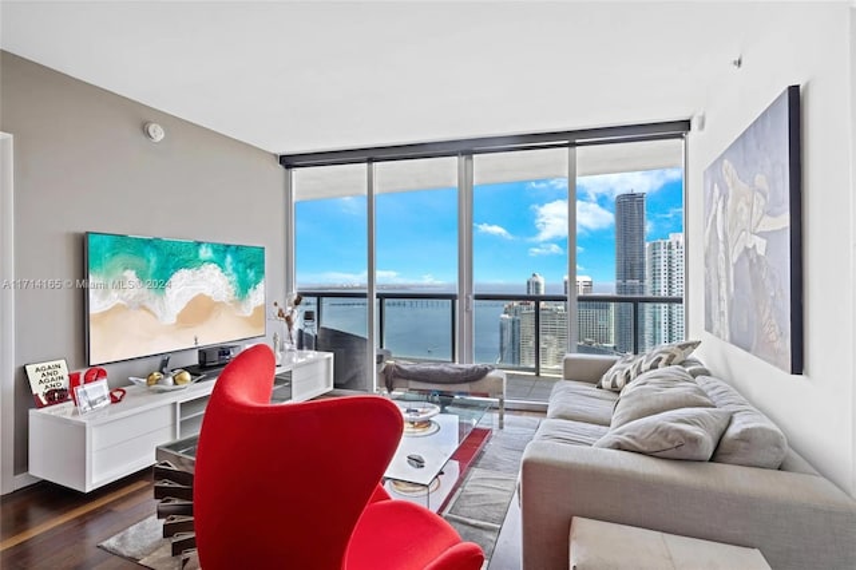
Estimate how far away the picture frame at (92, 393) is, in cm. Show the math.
Opposite edges: (75, 400), (109, 391)
True size ≈ 20.4 cm
Size in pixels = √((109 - 75)² + (400 - 391)²) = 35 px
Focal length ≈ 440 px
Depth = focal length · true size / size in pixels = 440 · 20.4 / 35 = 256.5 cm
